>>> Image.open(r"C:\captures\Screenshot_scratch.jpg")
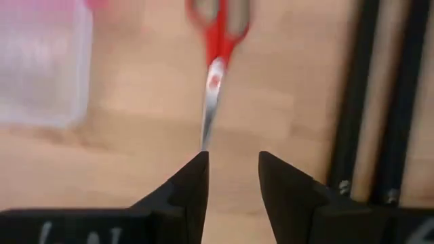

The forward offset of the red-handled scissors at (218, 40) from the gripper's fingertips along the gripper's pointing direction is 0.143 m.
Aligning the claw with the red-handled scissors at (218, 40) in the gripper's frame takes 0.007 m left and 0.055 m up.
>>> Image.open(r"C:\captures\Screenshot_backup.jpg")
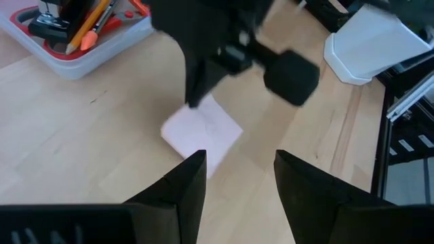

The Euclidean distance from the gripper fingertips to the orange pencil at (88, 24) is 0.242 m.
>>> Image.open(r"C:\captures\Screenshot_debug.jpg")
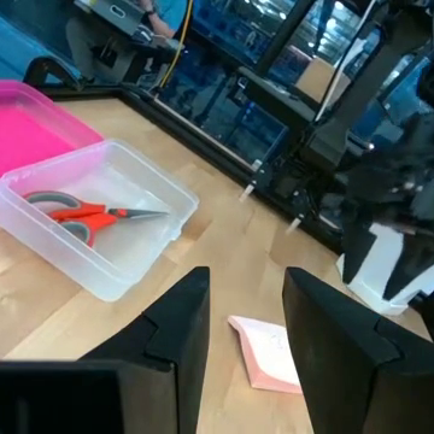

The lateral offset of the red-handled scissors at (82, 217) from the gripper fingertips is 0.133 m left.
